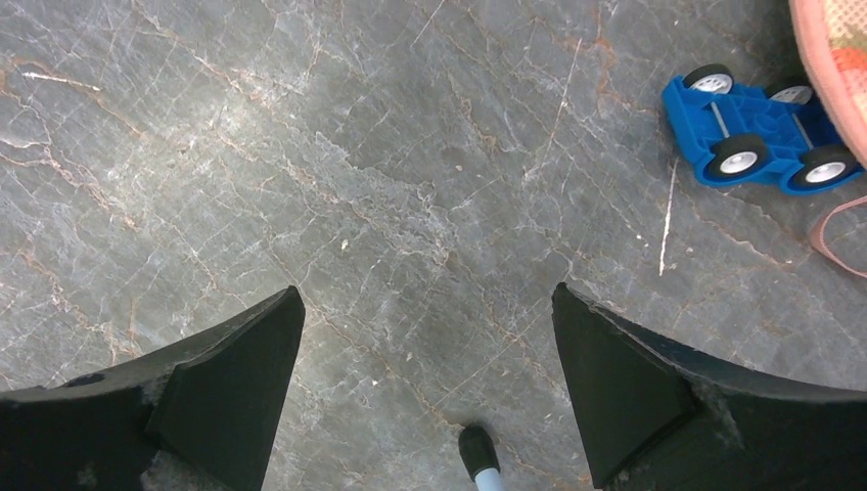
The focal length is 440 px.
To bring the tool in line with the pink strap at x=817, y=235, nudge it right.
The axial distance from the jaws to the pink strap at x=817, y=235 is 3 inches.
